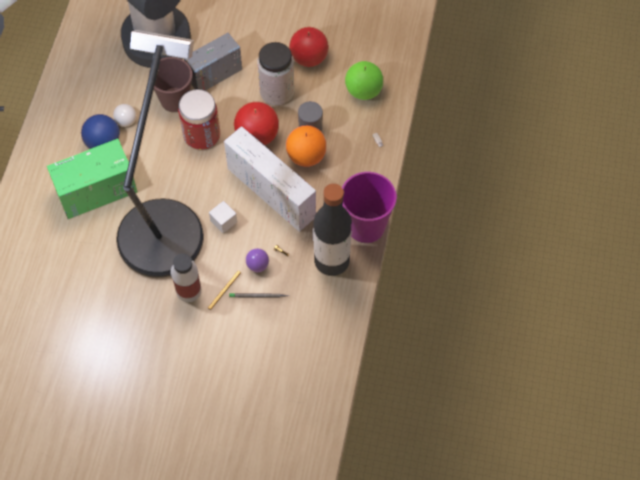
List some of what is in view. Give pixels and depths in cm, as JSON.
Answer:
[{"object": "box", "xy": [215, 62], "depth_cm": 214.9}, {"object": "ball", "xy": [124, 115], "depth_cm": 213.3}]

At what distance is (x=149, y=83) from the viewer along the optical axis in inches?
70.84

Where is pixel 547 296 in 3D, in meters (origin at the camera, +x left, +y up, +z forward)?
(-0.521, -0.130, 2.812)

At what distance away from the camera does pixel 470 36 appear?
314.6 cm

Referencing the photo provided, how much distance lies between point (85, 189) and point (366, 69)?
52.9 cm

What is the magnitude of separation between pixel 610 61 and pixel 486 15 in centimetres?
33.8

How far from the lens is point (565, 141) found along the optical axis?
300.2cm

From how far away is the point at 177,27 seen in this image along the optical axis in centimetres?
222.1

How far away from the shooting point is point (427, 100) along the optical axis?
3.06 metres

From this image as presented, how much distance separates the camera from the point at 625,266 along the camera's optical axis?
2.85 m

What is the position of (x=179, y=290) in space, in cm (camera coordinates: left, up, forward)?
(22.6, -8.1, 197.6)

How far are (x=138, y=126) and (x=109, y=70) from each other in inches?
18.35

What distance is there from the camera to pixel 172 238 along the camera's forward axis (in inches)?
80.48

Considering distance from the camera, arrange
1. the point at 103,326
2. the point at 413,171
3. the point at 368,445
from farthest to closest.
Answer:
the point at 413,171 → the point at 368,445 → the point at 103,326

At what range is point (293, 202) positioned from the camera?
199.5cm

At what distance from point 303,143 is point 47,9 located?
4.494 feet

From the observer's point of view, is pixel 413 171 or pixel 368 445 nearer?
pixel 368 445
